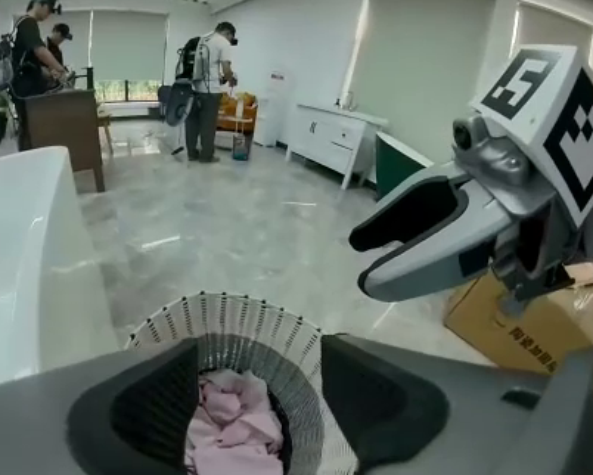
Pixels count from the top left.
[INFO] lens-to-point at (219, 43) distance (feet): 5.1
[INFO] camera range to the point at (174, 142) (feet): 9.1
[INFO] the point at (328, 196) z distance from camera (feet): 7.2
[INFO] lens-to-point at (303, 114) distance (feet): 8.4
[INFO] sensor-to-point at (124, 247) distance (feet): 3.1
[INFO] closer one (the point at (360, 73), the point at (429, 101)): point at (429, 101)
[INFO] point-to-point distance the point at (174, 142)–the point at (303, 114) (feet): 6.1
[INFO] dist the point at (219, 43) to the point at (328, 196) (feet): 5.9
